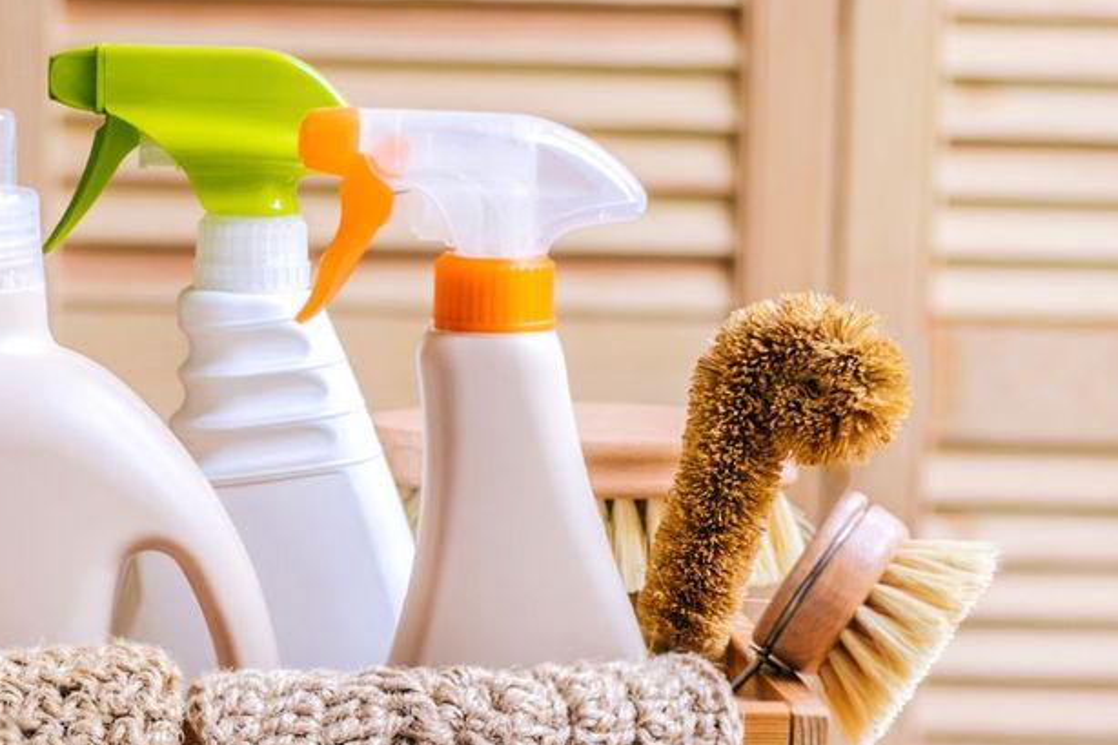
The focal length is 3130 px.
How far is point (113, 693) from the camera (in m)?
0.882
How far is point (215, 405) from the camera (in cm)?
98.4
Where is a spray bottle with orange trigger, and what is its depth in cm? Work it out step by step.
Position in the image: (487, 376)
Edge pixels: (450, 113), (534, 660)
Size in the image = √((534 - 450)² + (660 - 113)²) = 553 px
Actual size ≈ 16.2 cm
Distance = focal length · actual size / size in the image = 3130 · 16.2 / 553 = 91.7 cm
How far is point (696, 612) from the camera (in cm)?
94.1
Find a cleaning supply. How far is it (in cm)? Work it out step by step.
Position in the image: (252, 350)
Edge pixels: (177, 46), (330, 663)
Size in the image = √((330 - 177)² + (663 - 46)²) = 636 px
Actual size ≈ 19.9 cm
Distance = focal length · actual size / size in the image = 3130 · 19.9 / 636 = 97.9 cm
